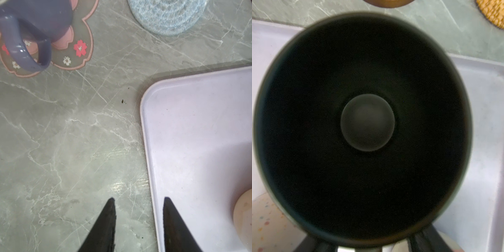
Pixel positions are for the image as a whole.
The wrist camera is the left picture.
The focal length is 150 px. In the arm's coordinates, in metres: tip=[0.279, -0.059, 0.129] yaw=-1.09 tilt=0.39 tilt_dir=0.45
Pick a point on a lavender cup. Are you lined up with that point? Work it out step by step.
Lavender cup: at (32, 5)
Going straight down, the gripper lands at: (137, 151)
Gap right in the image ~ -0.087 m
Gap up in the image ~ 0.137 m
Image right, in the arm's axes = (cos(yaw), sin(yaw)) = (cos(-1.09), sin(-1.09)) = (0.462, -0.887)
Image up, in the arm's axes = (-sin(yaw), cos(yaw)) = (0.887, 0.462)
Move = gap right * image right + gap up * image up = -0.087 * (0.462, -0.887) + 0.137 * (0.887, 0.462) = (0.081, 0.140) m
Goal = tip + move = (0.279, -0.059) + (0.081, 0.140) = (0.360, 0.081) m
Length of the move = sqrt(0.081**2 + 0.140**2) = 0.162 m
Lined up (within 0.02 m)? 0.162 >= 0.02, so no
